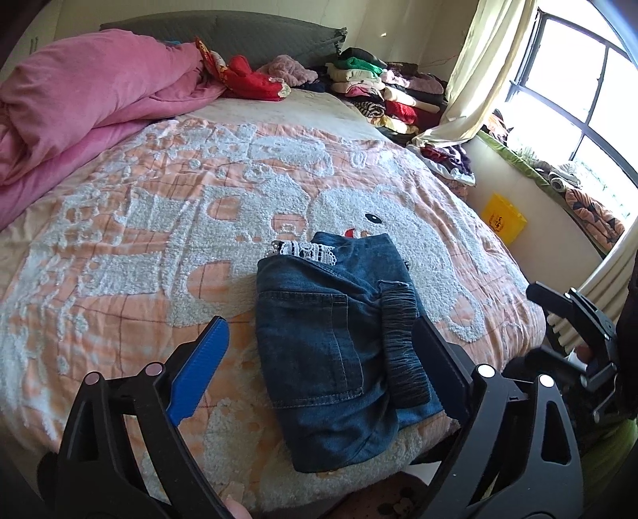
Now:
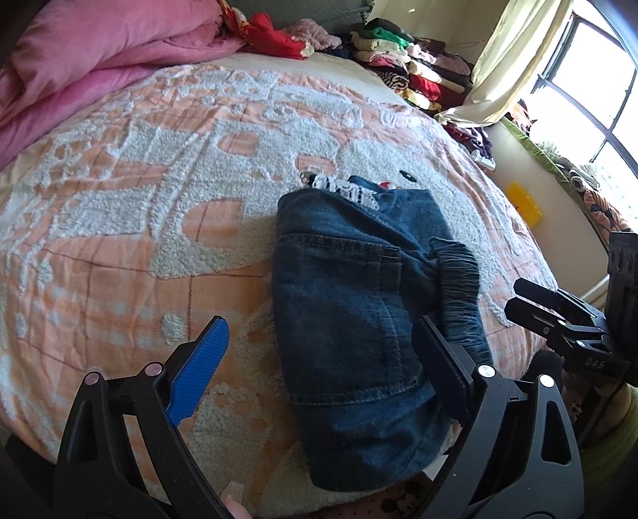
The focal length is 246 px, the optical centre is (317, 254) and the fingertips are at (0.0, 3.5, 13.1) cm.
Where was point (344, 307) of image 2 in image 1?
[304, 341]
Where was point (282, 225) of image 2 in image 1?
[260, 284]
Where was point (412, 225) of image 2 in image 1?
[369, 269]
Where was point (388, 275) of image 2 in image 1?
[338, 316]
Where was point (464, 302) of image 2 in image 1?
[402, 331]
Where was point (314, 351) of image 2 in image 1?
[285, 373]
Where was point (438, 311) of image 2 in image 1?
[380, 340]
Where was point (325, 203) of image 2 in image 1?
[290, 265]
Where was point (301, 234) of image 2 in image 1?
[273, 291]
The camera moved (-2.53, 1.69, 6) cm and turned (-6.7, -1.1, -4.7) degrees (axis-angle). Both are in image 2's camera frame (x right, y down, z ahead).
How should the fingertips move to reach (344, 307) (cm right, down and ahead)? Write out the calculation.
Match in image 1: (304, 341)
Lens distortion: small
Without the rotation = (304, 341) rotated by (6.7, 1.1, 4.7) degrees = (303, 309)
Parallax in x = 303 - 344 = -41 px
Pixels from centre = 303 - 317 = -14 px
Depth = (focal length × move right - pixels from centre × move ahead) / parallax = (246 × (-2.53) - (-14) × 6) / (-41) = (-622.38 - (-84)) / (-41) = -538.38 / (-41) = 13.1 cm
Right of the camera = (x - centre x) × depth / focal length = (344 - 317) × 13.1 / 246 = 1.4 cm
Down from the camera = (y - centre y) × depth / focal length = (307 - 254) × 13.1 / 246 = 2.8 cm
Offset = (right, down, depth) - fingertips = (1.4, 2.8, 13.1) - (0.0, 3.5, 13.1) = (1.4, -0.7, 0.0) cm
Between the fingers? yes
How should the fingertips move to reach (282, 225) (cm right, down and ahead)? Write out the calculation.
Match in image 1: (260, 284)
Lens distortion: small
Without the rotation = (260, 284) rotated by (6.7, 1.1, 4.7) degrees = (264, 251)
Parallax in y = 251 - 225 = 26 px
Pixels from centre = 251 - 254 = -3 px
Depth = (focal length × move down - pixels from centre × move ahead) / parallax = (246 × 1.69 - (-3) × 6) / 26 = (415.74 - (-18)) / 26 = 433.74 / 26 = 16.7 cm
Right of the camera = (x - centre x) × depth / focal length = (282 - 317) × 16.7 / 246 = -2.4 cm
Down from the camera = (y - centre y) × depth / focal length = (225 - 254) × 16.7 / 246 = -2.0 cm
Offset = (right, down, depth) - fingertips = (-2.4, -2.0, 16.7) - (0.0, 3.5, 13.1) = (-2.4, -5.5, 3.6) cm
Between the fingers? no
